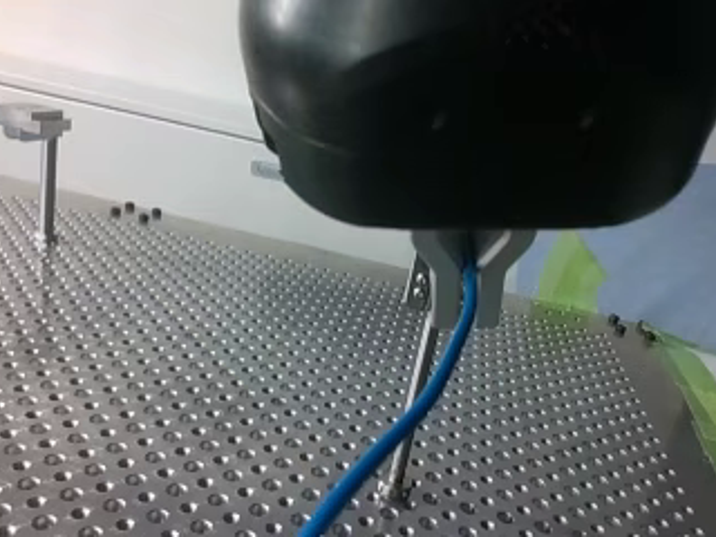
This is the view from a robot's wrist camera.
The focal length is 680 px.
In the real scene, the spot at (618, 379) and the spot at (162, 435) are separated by 36.9 cm, point to point.
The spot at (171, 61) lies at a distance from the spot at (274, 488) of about 123.6 cm.
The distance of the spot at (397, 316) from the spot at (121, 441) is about 28.8 cm.
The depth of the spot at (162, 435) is 36.7 cm.
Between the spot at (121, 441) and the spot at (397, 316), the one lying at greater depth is the spot at (397, 316).
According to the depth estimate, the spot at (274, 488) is 34.4 cm from the camera.
